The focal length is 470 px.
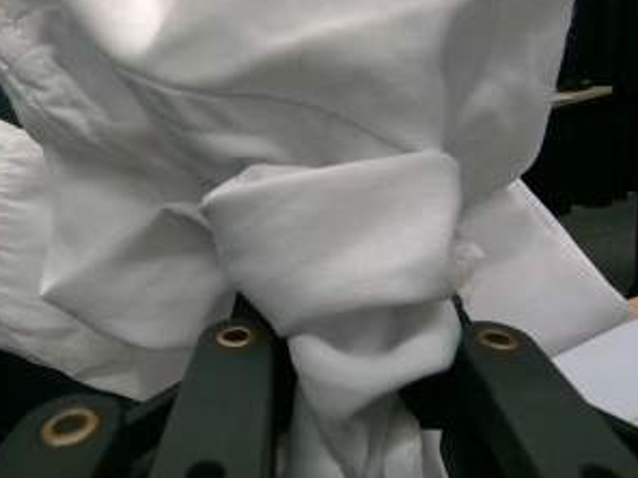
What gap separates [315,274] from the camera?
0.070 m

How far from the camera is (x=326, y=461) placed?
0.074m

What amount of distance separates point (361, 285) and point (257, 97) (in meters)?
0.034

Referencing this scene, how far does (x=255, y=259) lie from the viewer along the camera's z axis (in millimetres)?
72

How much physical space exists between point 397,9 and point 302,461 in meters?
0.070

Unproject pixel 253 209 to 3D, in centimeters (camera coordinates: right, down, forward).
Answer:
(-1.0, -0.4, 7.0)

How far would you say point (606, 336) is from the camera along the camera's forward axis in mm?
515

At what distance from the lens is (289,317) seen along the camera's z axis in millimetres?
71

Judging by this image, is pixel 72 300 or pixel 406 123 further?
pixel 72 300

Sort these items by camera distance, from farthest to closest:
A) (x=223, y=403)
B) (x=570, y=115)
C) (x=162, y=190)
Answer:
(x=570, y=115), (x=162, y=190), (x=223, y=403)

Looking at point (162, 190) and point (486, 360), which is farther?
point (162, 190)

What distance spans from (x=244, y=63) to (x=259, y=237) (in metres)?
0.027

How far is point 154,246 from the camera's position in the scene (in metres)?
0.096

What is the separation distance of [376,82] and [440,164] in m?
0.016

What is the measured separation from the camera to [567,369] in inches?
18.93

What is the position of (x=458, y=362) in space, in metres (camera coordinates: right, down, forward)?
(0.022, 0.019, 0.074)

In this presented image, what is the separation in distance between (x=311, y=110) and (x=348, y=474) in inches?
2.30

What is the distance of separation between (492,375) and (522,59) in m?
0.053

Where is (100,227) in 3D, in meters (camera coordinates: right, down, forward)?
(-0.048, -0.003, 0.099)

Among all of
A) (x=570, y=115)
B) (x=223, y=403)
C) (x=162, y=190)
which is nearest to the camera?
(x=223, y=403)

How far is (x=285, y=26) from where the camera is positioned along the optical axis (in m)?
0.070

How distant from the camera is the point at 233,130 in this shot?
0.252 ft
